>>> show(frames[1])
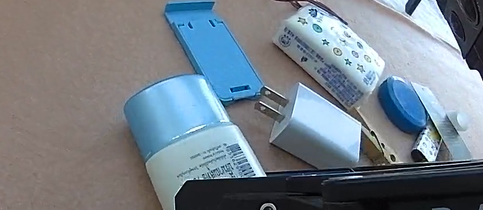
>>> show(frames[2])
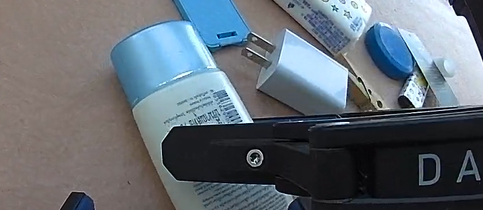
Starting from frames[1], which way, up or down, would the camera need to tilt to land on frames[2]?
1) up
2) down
2) down
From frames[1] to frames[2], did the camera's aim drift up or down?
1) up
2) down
2) down
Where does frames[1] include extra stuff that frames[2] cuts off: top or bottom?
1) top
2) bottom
1) top
